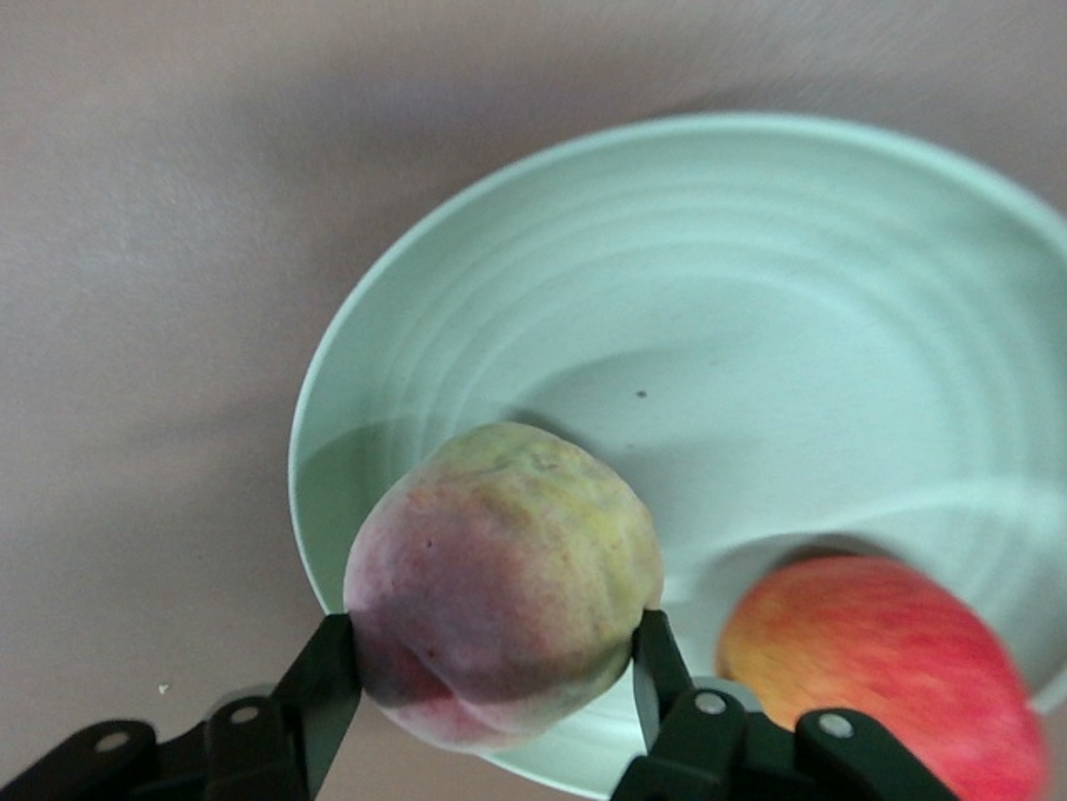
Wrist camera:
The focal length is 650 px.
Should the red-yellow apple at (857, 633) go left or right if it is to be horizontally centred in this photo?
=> left
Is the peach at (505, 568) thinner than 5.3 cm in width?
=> no
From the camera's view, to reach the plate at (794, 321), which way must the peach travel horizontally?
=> right
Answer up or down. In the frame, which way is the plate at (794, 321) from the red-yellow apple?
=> up
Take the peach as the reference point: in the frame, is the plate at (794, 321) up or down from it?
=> up
